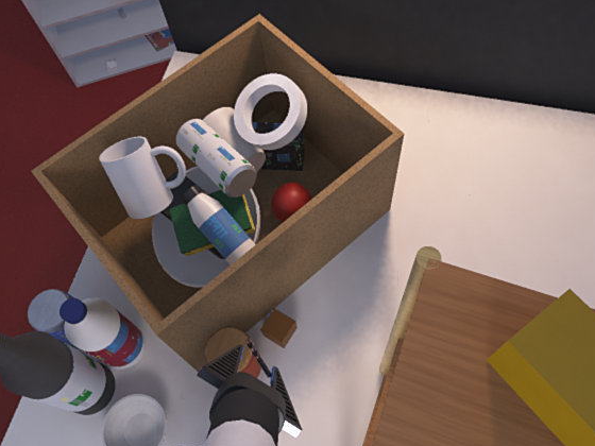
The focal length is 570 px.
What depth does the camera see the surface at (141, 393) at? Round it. ~83 cm
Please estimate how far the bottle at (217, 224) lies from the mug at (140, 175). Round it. ~12 cm
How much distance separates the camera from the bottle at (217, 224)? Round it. ~75 cm
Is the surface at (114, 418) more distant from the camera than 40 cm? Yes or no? yes
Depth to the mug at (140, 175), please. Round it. ~75 cm
